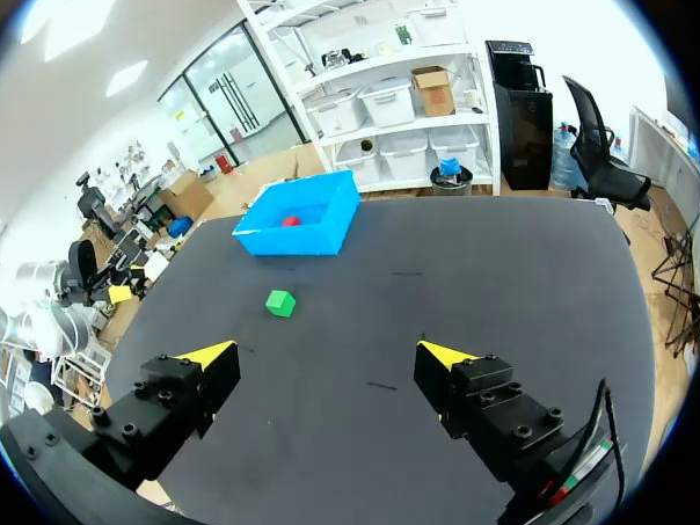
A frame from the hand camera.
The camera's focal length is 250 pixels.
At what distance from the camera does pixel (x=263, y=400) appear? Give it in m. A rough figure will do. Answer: 0.3 m.
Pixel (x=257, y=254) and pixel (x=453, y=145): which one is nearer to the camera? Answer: Pixel (x=257, y=254).
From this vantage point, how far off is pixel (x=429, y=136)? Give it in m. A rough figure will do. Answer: 1.4 m.
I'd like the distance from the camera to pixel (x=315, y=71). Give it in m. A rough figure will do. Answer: 1.2 m.
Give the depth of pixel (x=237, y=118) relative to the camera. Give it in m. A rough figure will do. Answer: 3.2 m.
